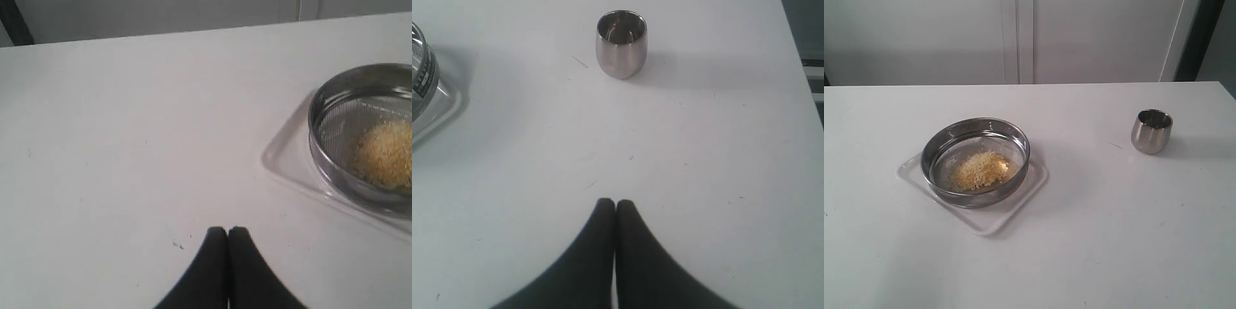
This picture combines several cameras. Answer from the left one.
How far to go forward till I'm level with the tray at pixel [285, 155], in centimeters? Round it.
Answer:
32 centimeters.
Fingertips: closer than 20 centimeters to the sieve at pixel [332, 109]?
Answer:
No.
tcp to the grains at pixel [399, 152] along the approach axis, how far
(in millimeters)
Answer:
281 millimeters.
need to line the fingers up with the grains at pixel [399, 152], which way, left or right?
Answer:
Right.
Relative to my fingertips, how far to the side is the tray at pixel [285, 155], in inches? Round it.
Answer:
3 inches to the right.
